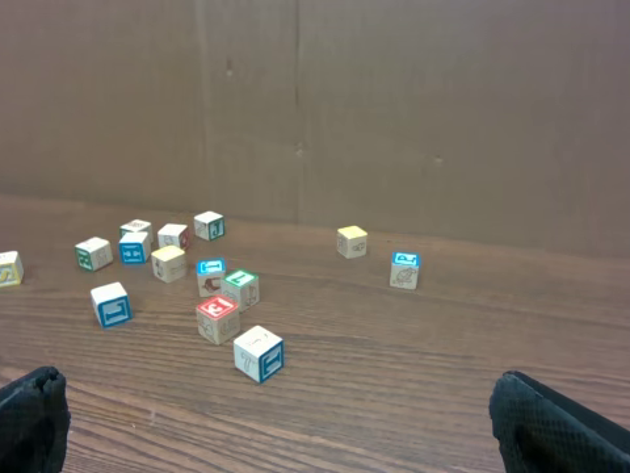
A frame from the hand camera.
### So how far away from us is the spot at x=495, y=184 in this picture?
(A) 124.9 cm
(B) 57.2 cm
B

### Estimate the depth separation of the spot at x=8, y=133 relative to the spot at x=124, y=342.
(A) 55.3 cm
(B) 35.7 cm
B

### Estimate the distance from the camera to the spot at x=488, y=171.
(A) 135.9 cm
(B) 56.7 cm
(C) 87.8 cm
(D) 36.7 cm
B

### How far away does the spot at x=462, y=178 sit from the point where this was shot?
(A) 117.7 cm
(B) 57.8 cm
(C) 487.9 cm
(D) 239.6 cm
B

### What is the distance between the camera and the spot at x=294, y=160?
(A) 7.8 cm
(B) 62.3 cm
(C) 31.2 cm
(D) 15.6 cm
B

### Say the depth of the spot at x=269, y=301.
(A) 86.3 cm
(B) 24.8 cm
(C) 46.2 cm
C

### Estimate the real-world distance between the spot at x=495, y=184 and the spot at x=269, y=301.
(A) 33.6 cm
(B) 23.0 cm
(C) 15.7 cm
A

